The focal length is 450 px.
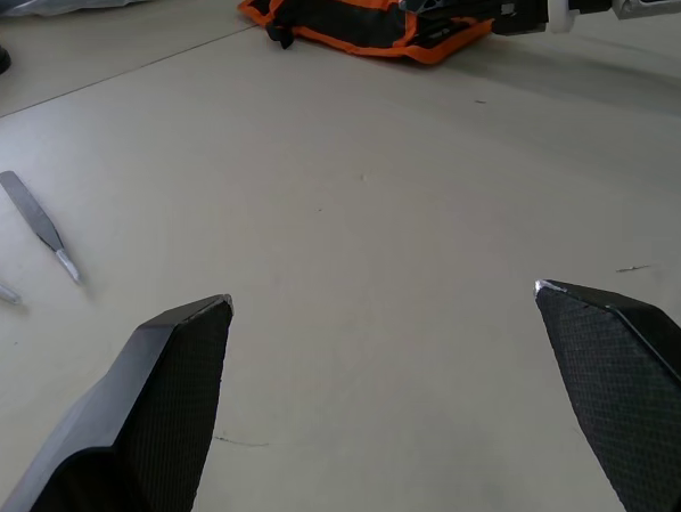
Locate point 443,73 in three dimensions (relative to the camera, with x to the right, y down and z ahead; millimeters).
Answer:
(78, -138, 338)

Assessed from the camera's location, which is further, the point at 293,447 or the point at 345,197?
the point at 345,197

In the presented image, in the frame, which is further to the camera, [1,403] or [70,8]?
[70,8]

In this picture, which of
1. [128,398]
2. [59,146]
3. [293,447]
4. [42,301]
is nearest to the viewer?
[128,398]

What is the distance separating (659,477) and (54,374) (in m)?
0.179

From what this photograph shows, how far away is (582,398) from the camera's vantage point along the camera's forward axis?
8.5cm

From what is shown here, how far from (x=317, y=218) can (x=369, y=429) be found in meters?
0.105

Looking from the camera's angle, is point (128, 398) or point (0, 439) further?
point (0, 439)

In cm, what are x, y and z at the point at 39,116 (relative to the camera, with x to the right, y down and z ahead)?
(-19.8, -9.1, 29.3)

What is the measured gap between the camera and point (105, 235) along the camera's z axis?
8.27 inches

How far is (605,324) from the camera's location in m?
0.077

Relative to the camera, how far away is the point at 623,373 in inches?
2.84

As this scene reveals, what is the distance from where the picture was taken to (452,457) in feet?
0.452

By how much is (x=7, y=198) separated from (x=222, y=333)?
20.5 cm

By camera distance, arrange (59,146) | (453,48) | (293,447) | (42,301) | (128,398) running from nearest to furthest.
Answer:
(128,398) < (293,447) < (42,301) < (59,146) < (453,48)

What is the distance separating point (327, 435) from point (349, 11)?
32.8 centimetres

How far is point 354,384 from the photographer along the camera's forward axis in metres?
0.156

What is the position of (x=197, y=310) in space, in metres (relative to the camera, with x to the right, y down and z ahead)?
(-0.028, 0.010, 0.086)

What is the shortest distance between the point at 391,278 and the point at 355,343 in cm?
3.5

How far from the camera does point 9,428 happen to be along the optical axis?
0.147 m

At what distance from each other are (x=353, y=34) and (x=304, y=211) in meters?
0.204

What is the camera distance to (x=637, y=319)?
0.073 m

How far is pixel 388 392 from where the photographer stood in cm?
15.3
